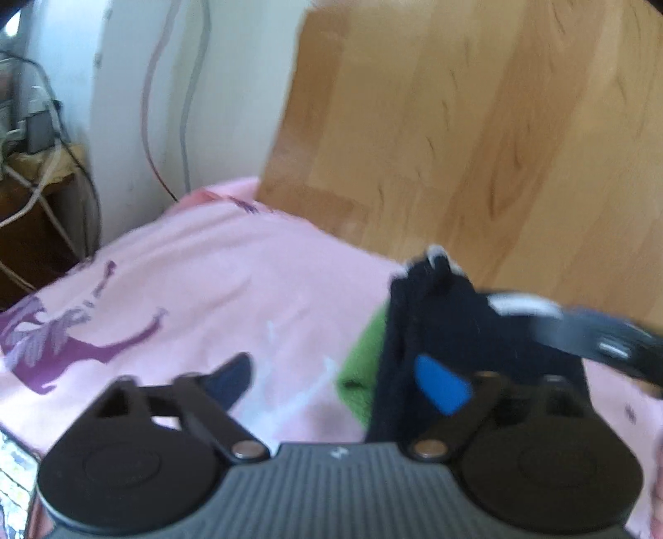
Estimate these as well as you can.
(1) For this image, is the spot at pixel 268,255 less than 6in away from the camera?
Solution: no
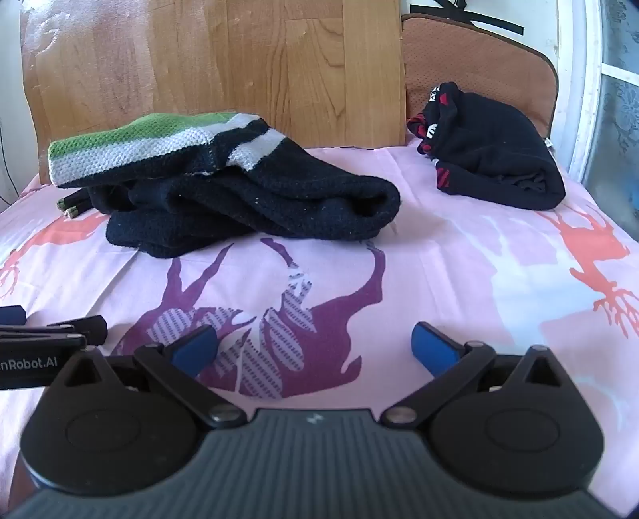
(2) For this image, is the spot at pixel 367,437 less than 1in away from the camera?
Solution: no
